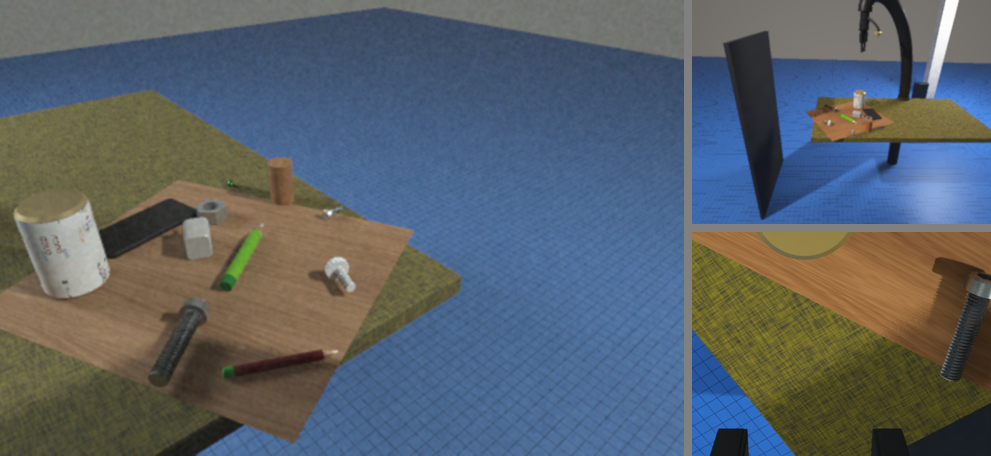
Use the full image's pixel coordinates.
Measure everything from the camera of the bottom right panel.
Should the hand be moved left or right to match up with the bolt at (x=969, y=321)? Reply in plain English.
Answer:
In the photo, the bolt at (x=969, y=321) is found to the right of the gripper.
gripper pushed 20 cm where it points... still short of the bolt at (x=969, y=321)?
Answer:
yes
